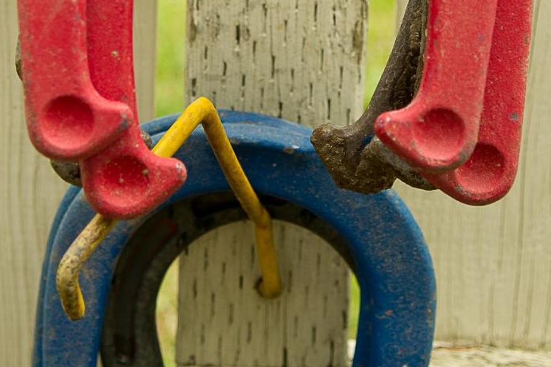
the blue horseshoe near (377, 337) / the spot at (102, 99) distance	0.20 metres
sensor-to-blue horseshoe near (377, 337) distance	0.77 metres
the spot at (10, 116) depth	0.87 metres
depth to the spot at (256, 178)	0.77 metres
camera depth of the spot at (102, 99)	0.64 metres
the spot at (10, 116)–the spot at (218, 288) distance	0.13 metres
